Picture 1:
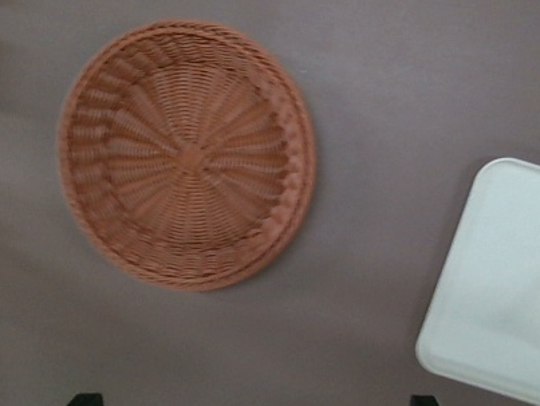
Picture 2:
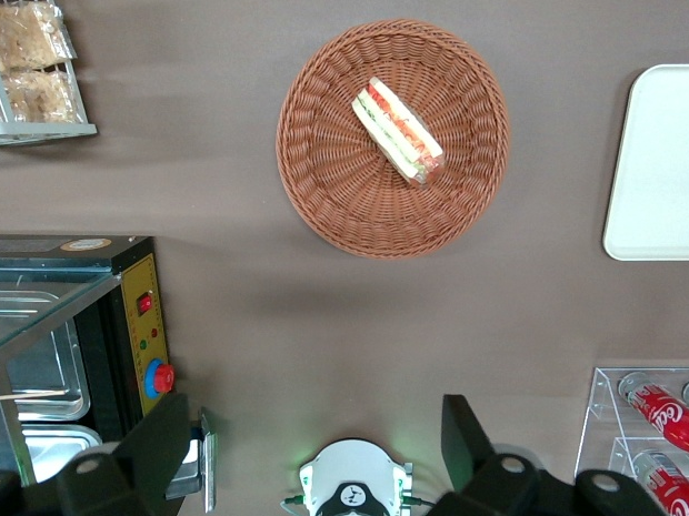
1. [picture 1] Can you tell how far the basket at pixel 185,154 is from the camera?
About 620 mm from the camera.
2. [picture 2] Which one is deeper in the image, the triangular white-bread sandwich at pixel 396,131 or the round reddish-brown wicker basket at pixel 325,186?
The round reddish-brown wicker basket, I'd say.
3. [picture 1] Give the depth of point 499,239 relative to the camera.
Looks like 578 mm.
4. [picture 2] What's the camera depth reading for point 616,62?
Looks like 558 mm.
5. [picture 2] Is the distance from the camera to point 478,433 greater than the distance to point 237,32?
Nope.
